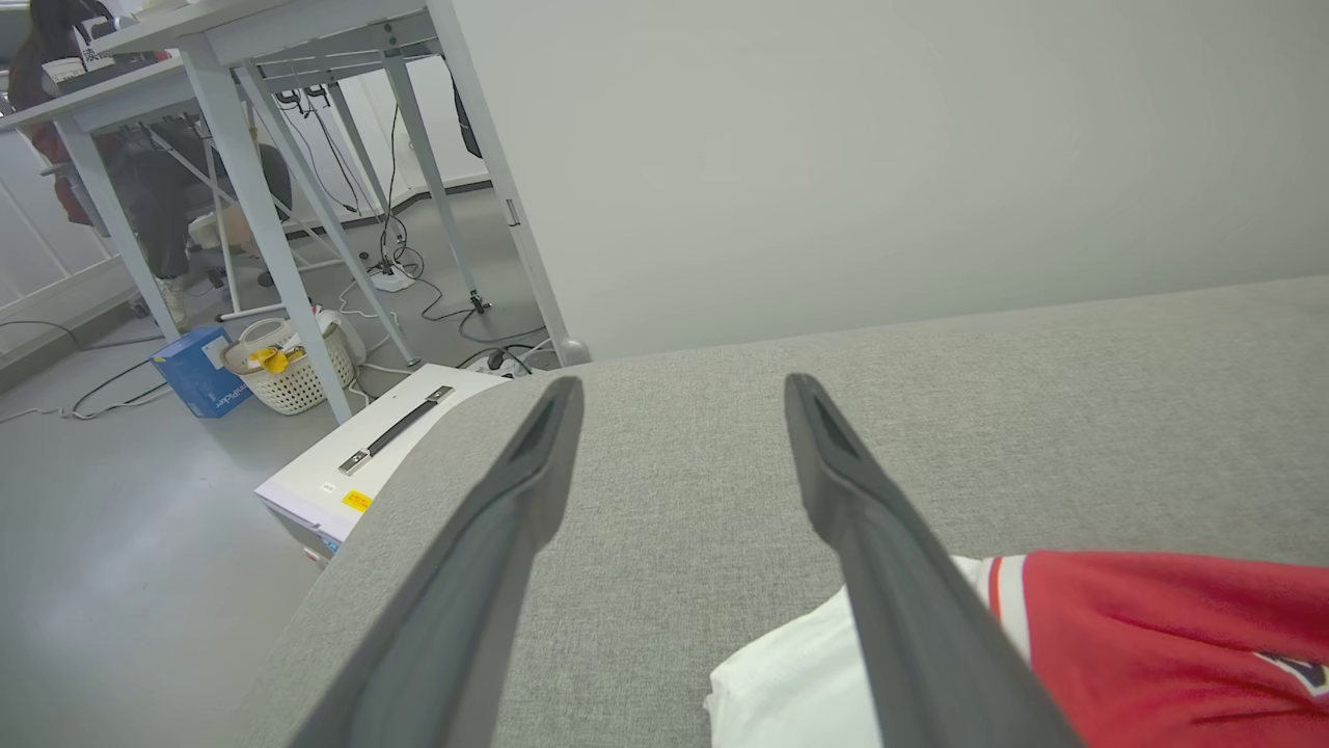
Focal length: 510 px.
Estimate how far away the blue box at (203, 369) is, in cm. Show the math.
Real size ~ 19.8 cm
Opposite edges: (181, 336), (230, 410)
Size in the image = sqrt((230 - 181)**2 + (410 - 336)**2) = 89 px
Depth = focal length * real size / size in the image = 510 * 19.8 / 89 = 113.5 cm
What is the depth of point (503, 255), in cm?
177.3
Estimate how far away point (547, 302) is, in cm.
67.3
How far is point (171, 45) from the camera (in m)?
0.659
